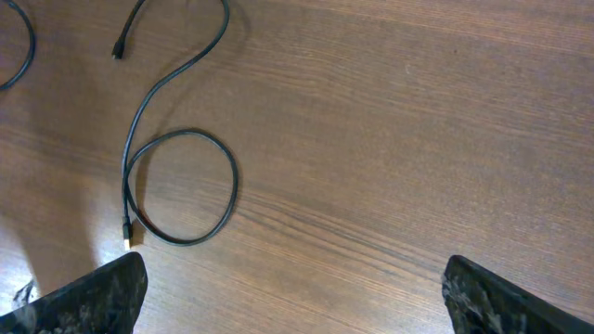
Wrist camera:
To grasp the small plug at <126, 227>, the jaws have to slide left.
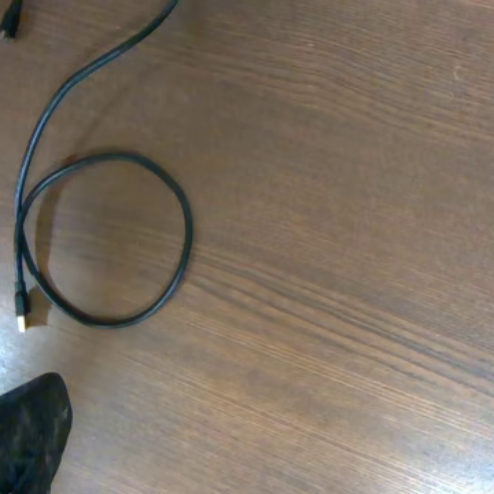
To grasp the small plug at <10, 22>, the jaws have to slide left.
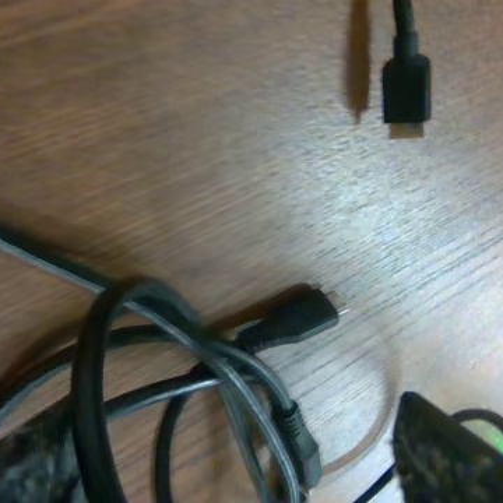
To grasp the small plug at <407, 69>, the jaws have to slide right.
